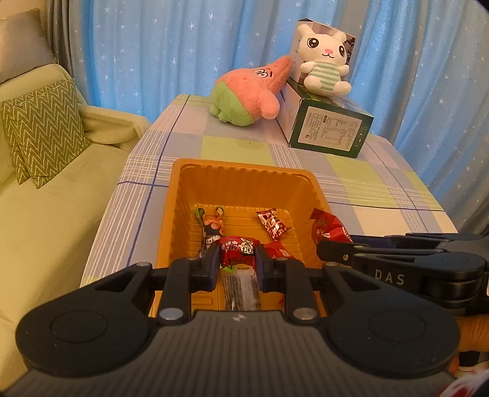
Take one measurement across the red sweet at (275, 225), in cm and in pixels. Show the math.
Actual span ≈ 4.4 cm
Edge pixels: (265, 210), (282, 235)
Span in the image = √((282 − 265)² + (235 − 210)²) = 30 px
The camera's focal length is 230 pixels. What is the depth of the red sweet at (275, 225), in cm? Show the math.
Distance = focal length × actual span ÷ span in the image = 230 × 4.4 ÷ 30 = 33.7 cm
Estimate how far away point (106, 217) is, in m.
0.304
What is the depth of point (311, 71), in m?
0.448
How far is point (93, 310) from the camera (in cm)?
5.3
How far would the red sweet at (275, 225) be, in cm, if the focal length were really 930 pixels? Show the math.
Distance = focal length × actual span ÷ span in the image = 930 × 4.4 ÷ 30 = 136.4 cm
